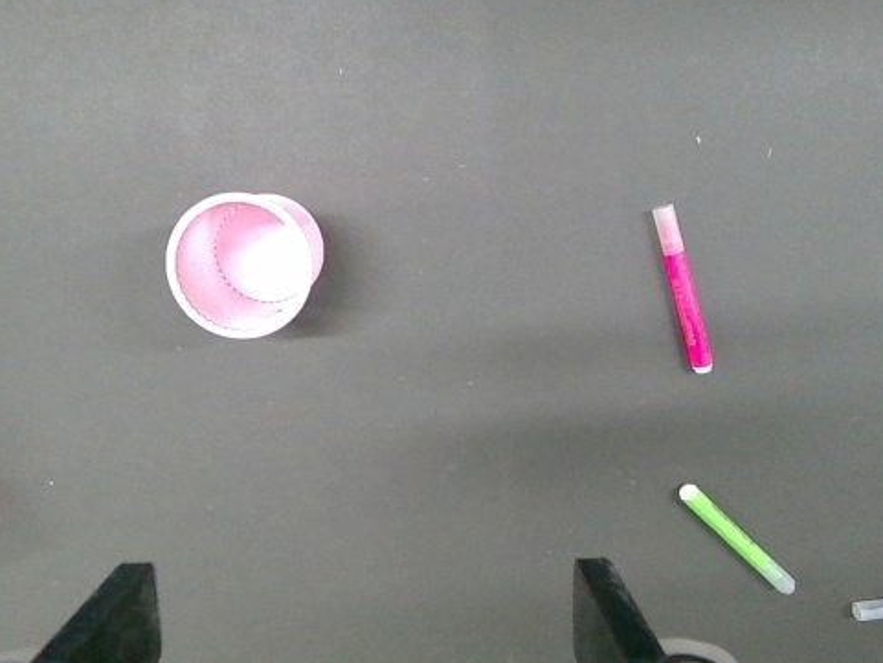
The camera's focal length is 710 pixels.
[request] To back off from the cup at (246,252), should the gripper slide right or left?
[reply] right
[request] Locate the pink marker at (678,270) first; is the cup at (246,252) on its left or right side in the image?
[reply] left
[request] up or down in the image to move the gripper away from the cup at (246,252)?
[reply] down
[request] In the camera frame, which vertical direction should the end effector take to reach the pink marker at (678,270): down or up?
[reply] up
